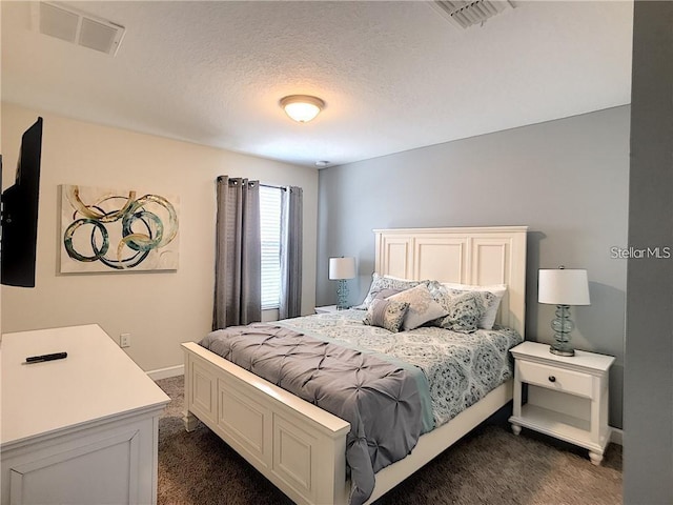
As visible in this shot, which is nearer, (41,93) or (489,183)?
(41,93)

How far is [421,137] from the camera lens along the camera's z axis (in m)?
3.49

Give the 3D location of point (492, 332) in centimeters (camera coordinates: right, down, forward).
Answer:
(123, 63, 285)

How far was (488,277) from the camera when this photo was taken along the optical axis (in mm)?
3244

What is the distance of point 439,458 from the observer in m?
2.36

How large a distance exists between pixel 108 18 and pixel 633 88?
210cm

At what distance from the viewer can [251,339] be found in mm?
2455

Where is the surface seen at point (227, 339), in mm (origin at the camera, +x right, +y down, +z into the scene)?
(-760, 606, 2521)

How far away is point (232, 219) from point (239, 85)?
1849 millimetres

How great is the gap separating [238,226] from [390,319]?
6.81ft

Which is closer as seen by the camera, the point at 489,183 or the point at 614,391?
the point at 614,391

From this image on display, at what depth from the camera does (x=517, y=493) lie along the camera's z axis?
2016 mm

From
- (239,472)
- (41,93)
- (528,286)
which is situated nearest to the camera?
(239,472)

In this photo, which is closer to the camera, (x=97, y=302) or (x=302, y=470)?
(x=302, y=470)

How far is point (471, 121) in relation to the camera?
3.02 m

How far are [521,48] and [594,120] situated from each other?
1.29 meters

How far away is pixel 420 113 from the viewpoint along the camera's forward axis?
285 cm

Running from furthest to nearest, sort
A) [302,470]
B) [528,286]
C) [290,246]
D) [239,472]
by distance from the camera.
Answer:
[290,246] → [528,286] → [239,472] → [302,470]

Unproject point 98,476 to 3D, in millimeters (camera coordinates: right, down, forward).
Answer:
(-747, 700, 1132)

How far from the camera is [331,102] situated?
265 centimetres

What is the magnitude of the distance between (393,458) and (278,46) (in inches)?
85.1

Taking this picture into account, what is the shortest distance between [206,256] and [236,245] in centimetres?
33

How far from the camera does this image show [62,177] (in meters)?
3.04
